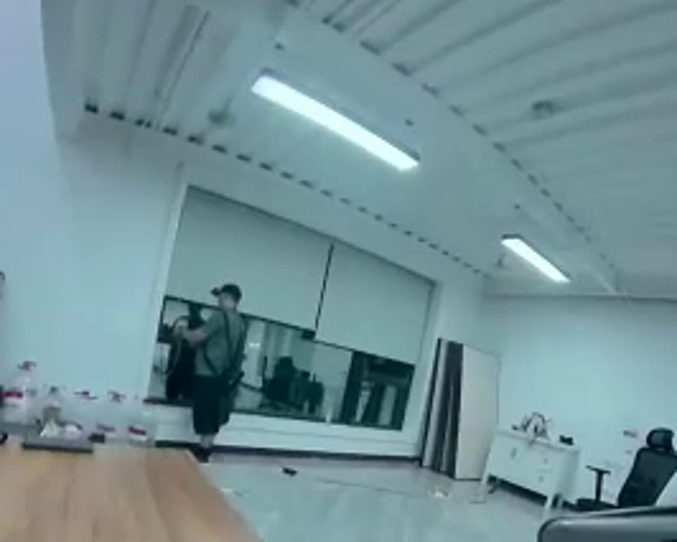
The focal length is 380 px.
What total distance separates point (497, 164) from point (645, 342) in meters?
2.812

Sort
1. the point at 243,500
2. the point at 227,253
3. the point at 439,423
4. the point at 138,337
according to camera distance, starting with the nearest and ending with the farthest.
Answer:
the point at 243,500 → the point at 138,337 → the point at 227,253 → the point at 439,423

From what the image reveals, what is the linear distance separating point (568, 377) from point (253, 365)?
368.9 cm

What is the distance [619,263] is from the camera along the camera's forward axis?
376.6 centimetres

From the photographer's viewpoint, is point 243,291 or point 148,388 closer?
point 148,388

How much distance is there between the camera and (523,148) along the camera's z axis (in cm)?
271.3

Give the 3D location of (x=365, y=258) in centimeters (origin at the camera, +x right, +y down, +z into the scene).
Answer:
(31.4, -15.5, 468.1)

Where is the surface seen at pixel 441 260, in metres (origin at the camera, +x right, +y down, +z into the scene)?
(1.352, -0.166, 5.185)

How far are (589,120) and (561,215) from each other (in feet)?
3.871

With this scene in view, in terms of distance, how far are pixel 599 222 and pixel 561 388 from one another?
6.863ft

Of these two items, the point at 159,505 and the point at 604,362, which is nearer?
the point at 159,505

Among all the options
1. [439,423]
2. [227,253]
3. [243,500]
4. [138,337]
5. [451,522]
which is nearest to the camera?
[243,500]

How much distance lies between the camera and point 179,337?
322.9 cm

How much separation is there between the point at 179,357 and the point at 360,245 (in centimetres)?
232.9

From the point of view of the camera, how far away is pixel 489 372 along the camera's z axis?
4.824m

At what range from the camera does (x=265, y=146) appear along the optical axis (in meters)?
3.478

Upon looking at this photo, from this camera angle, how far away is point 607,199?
2.903m

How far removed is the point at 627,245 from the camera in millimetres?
3390

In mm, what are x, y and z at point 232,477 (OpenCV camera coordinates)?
(-846, 1599, 2647)

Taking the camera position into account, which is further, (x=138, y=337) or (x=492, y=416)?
(x=492, y=416)

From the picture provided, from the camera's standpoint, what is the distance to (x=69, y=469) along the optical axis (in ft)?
1.830

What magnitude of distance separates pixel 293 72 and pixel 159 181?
1.635 meters

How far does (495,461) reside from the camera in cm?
416.2
